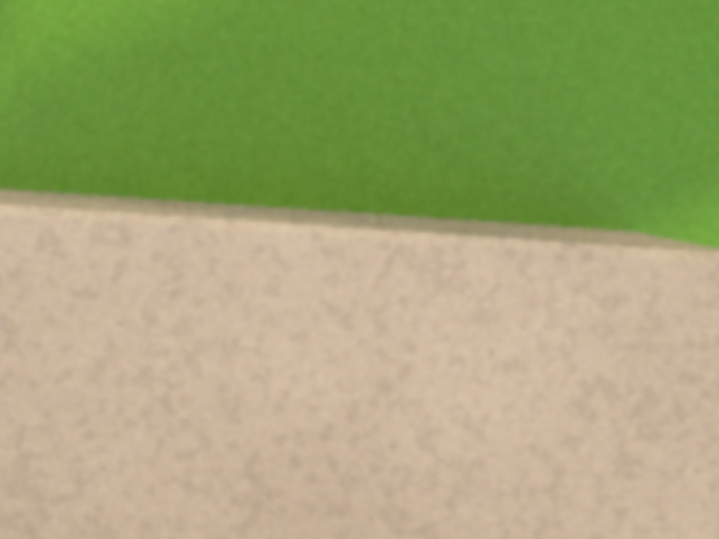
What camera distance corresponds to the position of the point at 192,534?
12.3 centimetres

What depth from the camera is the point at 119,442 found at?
4.82 inches

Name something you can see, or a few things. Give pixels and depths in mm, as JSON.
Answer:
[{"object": "box", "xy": [237, 436], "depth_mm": 123}]

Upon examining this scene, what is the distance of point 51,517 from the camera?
0.123 meters

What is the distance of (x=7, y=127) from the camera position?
0.524 ft

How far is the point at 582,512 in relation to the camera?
4.92 inches

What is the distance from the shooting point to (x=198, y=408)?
12.3 centimetres

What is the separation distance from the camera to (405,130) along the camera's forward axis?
162 mm
